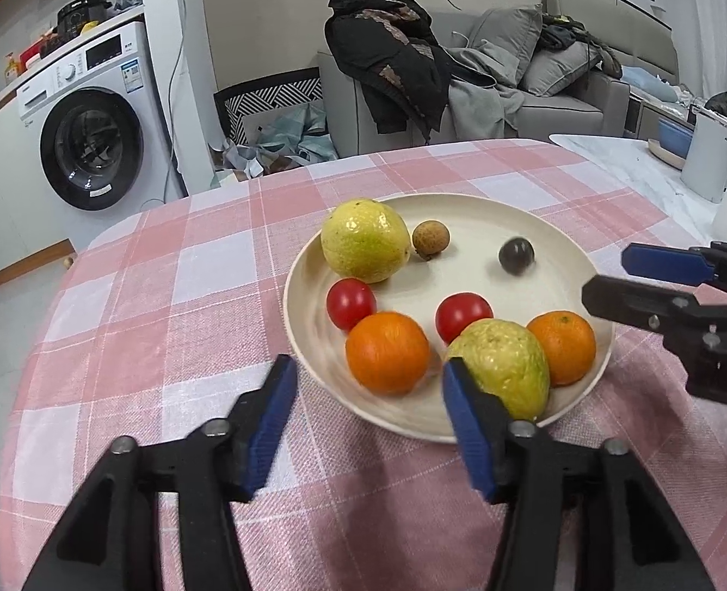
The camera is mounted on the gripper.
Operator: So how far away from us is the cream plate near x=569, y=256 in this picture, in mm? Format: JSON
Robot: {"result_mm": 200}
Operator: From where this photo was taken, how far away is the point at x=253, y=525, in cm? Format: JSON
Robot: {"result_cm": 11.8}
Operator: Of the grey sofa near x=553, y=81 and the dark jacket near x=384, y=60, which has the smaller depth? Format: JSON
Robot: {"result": "dark jacket"}
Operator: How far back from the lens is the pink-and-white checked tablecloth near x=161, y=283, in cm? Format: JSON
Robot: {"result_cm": 24.2}
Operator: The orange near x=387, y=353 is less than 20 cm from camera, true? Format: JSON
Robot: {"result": true}
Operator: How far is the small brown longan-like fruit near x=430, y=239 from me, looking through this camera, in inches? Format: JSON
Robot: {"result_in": 8.8}
